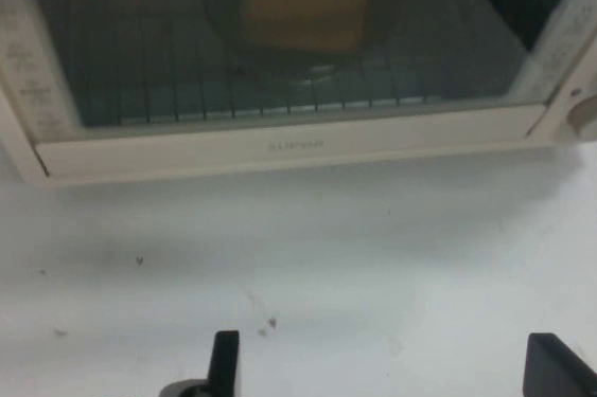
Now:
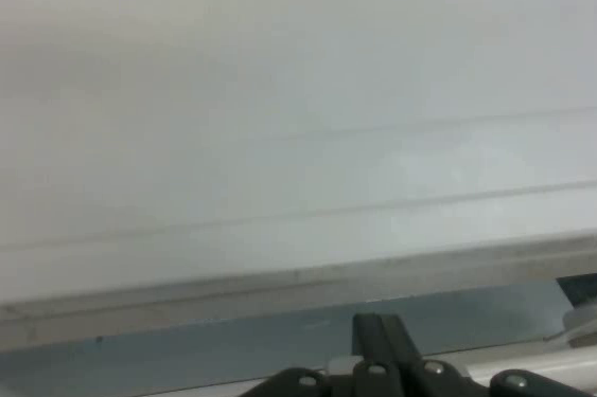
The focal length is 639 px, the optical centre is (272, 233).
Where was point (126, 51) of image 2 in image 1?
out of view
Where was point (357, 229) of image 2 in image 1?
out of view
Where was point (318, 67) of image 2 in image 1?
out of view
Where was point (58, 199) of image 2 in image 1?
out of view
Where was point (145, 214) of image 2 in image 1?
out of view
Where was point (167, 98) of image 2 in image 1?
out of view
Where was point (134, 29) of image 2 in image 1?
out of view
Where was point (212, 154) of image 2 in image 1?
out of view
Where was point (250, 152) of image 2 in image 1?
out of view
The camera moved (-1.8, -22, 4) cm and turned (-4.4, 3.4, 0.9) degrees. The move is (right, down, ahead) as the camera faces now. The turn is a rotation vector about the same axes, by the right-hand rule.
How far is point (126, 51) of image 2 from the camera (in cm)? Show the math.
In image 1: out of view, so can't triangulate
Estimated depth ≈ 25.1 cm
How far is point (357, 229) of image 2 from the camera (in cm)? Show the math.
In image 1: out of view, so can't triangulate
Estimated depth ≈ 23.3 cm
